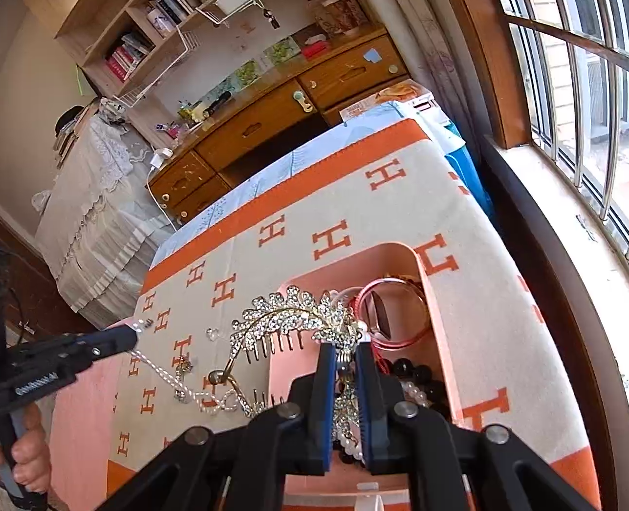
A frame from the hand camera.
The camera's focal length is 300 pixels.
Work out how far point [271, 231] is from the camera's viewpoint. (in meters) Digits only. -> 0.425
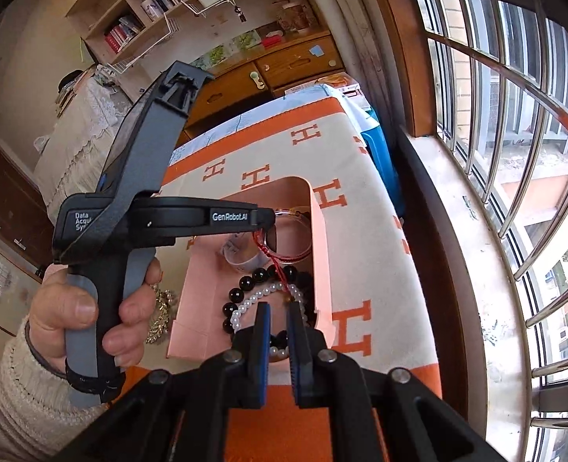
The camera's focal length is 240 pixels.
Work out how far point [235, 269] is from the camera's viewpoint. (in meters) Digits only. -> 0.253
